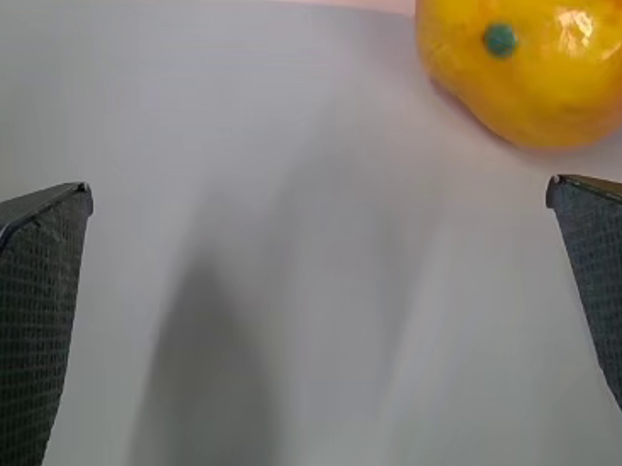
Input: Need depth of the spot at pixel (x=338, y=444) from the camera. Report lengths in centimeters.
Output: 12.3
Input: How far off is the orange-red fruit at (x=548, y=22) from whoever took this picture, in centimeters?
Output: 14.6
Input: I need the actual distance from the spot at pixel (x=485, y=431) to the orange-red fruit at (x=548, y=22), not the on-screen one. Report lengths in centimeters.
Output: 8.6
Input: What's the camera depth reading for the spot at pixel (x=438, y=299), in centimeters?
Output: 14.3
